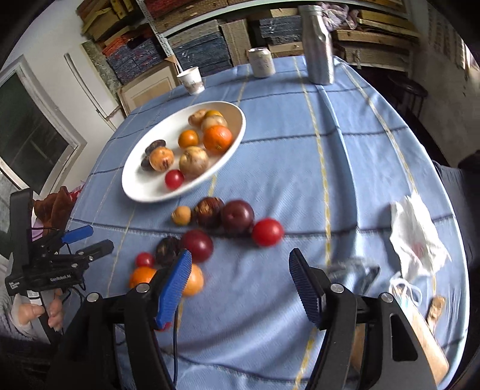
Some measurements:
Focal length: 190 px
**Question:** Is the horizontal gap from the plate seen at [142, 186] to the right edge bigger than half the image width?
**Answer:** Yes.

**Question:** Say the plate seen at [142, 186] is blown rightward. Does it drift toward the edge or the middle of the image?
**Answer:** The middle.

